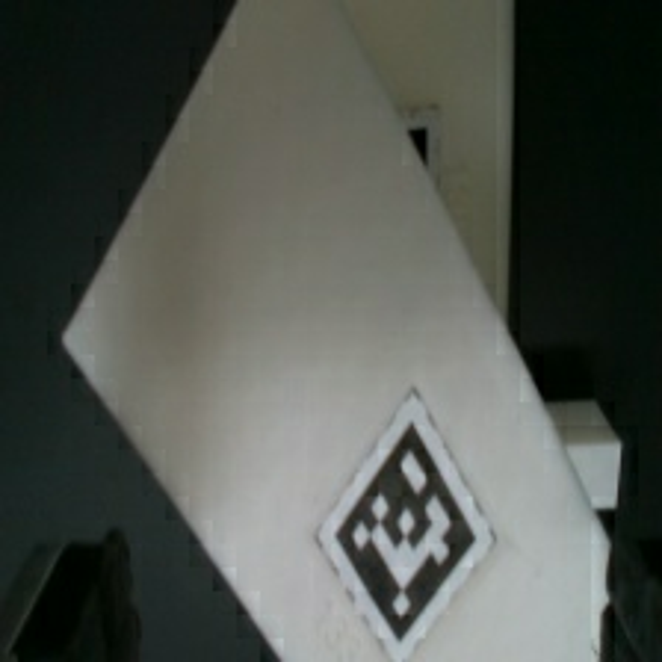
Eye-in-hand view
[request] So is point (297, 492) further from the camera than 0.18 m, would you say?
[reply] no
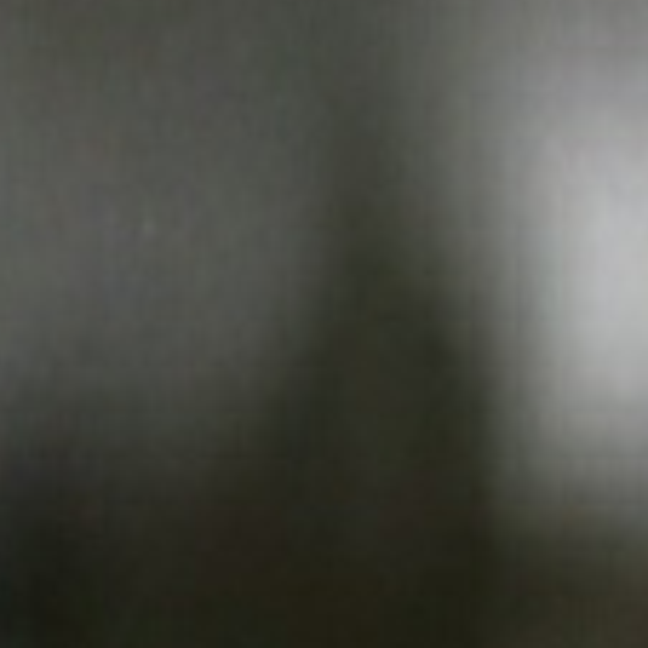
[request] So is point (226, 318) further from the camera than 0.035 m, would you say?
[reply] yes
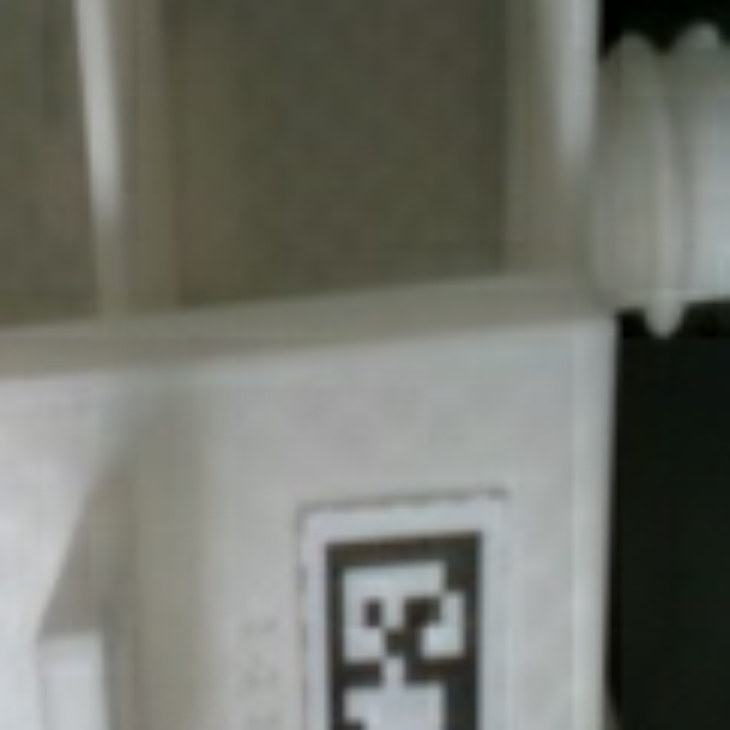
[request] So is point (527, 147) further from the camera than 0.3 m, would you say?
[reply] no
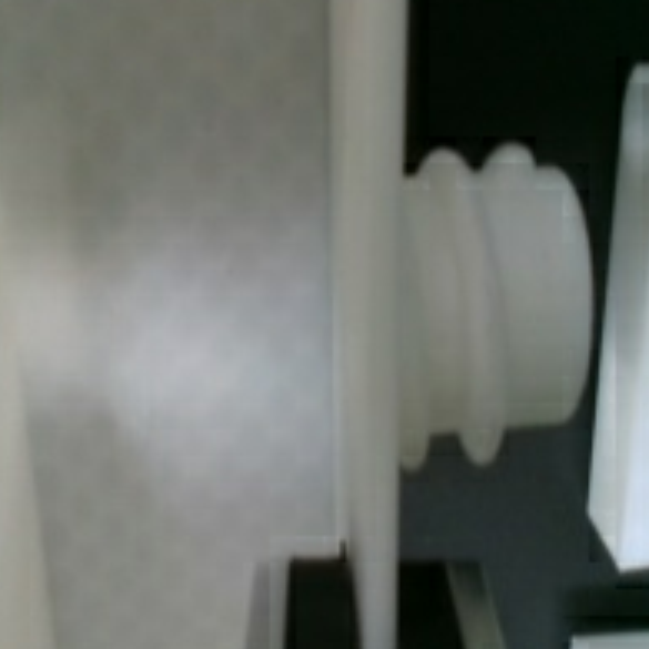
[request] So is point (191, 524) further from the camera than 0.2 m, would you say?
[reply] no
